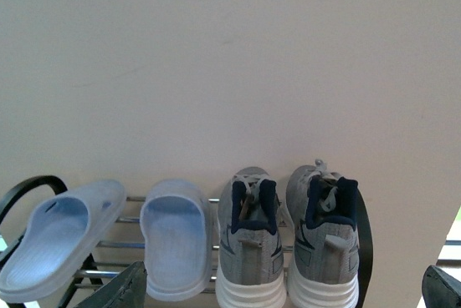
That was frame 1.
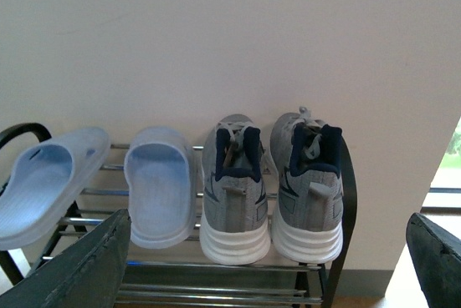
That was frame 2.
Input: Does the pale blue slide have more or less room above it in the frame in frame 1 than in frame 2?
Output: more
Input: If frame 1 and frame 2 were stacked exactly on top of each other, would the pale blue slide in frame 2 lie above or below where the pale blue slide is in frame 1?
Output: above
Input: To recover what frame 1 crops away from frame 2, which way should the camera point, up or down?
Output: down
